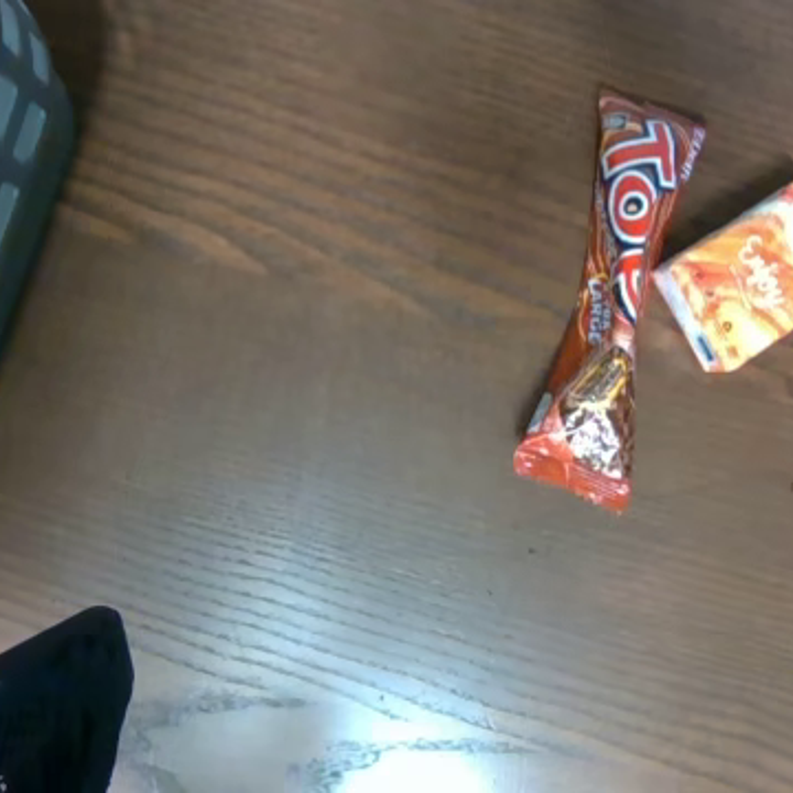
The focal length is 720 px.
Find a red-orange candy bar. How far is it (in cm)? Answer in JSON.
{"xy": [576, 448], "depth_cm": 30.3}
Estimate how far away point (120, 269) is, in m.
0.32
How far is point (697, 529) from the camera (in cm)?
33.0
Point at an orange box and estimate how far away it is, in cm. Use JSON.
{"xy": [747, 285], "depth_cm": 30.0}
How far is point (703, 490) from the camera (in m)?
0.33
